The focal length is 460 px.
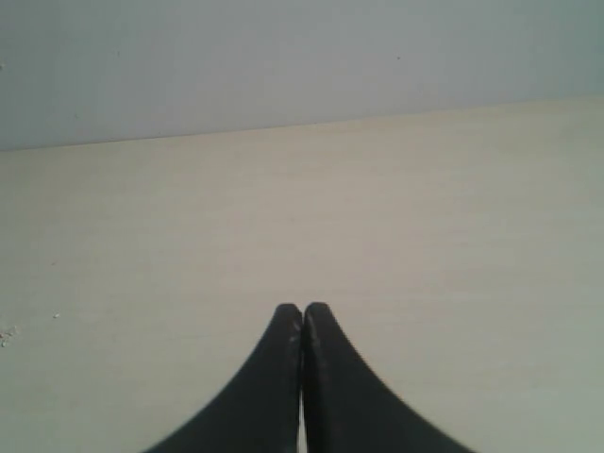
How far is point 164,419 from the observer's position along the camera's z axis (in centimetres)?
30.8

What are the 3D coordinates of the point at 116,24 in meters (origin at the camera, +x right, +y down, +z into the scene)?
(-0.233, -0.235, 0.595)

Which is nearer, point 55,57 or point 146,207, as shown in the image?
point 146,207

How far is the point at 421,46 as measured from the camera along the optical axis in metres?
0.599

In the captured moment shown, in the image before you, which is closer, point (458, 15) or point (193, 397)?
point (193, 397)

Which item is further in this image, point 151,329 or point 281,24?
point 281,24

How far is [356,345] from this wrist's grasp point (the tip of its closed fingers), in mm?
233

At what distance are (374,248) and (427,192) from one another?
108 millimetres

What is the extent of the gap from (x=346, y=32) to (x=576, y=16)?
27.8 centimetres

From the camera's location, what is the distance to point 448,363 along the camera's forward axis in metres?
0.320

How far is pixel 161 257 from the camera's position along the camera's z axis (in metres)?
0.450

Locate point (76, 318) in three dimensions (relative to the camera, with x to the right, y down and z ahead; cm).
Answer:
(-18.8, 9.2, 39.4)

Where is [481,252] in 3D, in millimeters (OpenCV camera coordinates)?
(158, 38, 407)

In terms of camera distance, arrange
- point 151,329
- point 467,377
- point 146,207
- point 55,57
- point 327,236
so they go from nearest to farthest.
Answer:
point 467,377 < point 151,329 < point 327,236 < point 146,207 < point 55,57

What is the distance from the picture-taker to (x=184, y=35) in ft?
1.969

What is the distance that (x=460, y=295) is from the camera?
0.369 meters

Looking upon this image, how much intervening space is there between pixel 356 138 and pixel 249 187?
6.53 inches

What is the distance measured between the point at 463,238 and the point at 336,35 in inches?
12.49

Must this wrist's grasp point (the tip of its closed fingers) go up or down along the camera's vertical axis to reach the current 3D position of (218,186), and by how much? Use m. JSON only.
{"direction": "up", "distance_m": 0.059}

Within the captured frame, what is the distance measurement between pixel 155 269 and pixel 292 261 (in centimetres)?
12.9

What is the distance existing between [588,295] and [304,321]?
333mm

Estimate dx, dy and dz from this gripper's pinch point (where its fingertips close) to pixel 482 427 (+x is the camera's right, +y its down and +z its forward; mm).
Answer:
(110, 99, 162)

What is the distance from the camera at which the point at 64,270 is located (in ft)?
1.477

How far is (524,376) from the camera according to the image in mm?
307

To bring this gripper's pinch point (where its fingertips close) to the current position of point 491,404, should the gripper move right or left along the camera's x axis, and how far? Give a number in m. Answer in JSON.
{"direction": "right", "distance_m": 0.120}

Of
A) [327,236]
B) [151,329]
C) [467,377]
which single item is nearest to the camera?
[467,377]

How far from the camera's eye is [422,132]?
60.4cm
